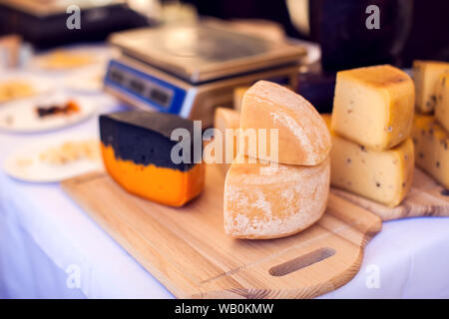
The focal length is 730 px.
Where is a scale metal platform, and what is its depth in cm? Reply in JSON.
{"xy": [195, 67], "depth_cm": 111.9}
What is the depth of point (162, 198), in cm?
97.5
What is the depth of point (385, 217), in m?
0.947
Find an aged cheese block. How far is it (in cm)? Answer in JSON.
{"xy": [150, 156], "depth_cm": 96.7}
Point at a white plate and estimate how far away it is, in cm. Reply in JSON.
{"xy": [44, 167], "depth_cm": 110.7}
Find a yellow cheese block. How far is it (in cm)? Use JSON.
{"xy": [273, 198], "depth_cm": 86.1}
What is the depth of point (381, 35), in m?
0.983
